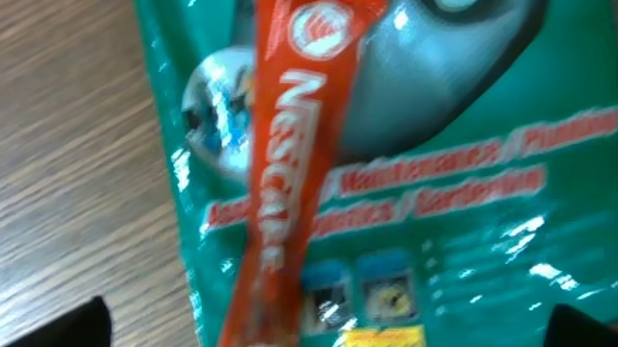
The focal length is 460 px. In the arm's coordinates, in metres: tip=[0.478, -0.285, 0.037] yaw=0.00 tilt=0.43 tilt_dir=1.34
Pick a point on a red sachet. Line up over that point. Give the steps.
Red sachet: at (291, 160)
Where the gripper would land: (314, 281)
Offset right in the picture ≈ -0.006 m
Offset up in the picture ≈ 0.034 m
Picture right, in the arm's axes = (cos(yaw), sin(yaw)) = (cos(0.00), sin(0.00)) = (1.000, 0.000)
Picture up, in the arm's axes = (-sin(yaw), cos(yaw)) = (0.000, 1.000)
Move = offset right × picture right + offset up × picture up = -0.006 × (1.000, 0.000) + 0.034 × (0.000, 1.000) = (-0.006, 0.034) m
Goal = tip + move = (0.478, -0.285) + (-0.006, 0.034) = (0.472, -0.251) m
Distance to move = √((-0.006)² + 0.034²) = 0.035 m
Lined up before the move (within 0.02 m)? 0.035 ≥ 0.02, so no
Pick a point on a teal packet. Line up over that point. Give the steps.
Teal packet: at (501, 189)
Where the gripper would land: (314, 281)
Offset right in the picture ≈ 0.054 m
Offset up in the picture ≈ 0.026 m
Picture right, in the arm's axes = (cos(yaw), sin(yaw)) = (cos(0.00), sin(0.00)) = (1.000, 0.000)
Picture up, in the arm's axes = (-sin(yaw), cos(yaw)) = (0.000, 1.000)
Move = offset right × picture right + offset up × picture up = 0.054 × (1.000, 0.000) + 0.026 × (0.000, 1.000) = (0.054, 0.026) m
Goal = tip + move = (0.478, -0.285) + (0.054, 0.026) = (0.532, -0.259) m
Distance to move = √(0.054² + 0.026²) = 0.060 m
Lined up before the move (within 0.02 m)? 0.060 ≥ 0.02, so no
